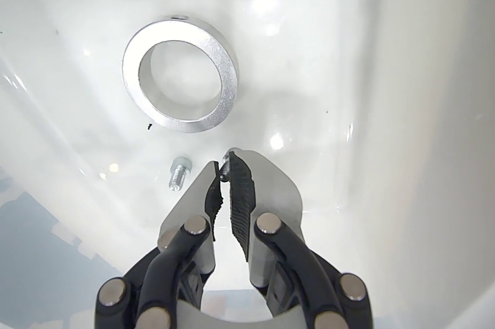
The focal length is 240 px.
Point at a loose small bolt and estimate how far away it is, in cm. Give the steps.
Pixel: (177, 171)
Opposite edges: (170, 189), (186, 158)
Apparent span = sqrt((186 - 170)^2 + (189 - 158)^2) = 35 px
Physical span: about 2.2 cm
Distance from the camera = focal length * physical span / apparent span = 240 * 2.2 / 35 = 15.1 cm
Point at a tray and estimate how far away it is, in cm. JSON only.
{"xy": [409, 112], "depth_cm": 12.3}
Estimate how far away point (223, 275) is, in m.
0.25
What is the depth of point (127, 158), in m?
0.15
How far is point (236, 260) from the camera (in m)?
0.23
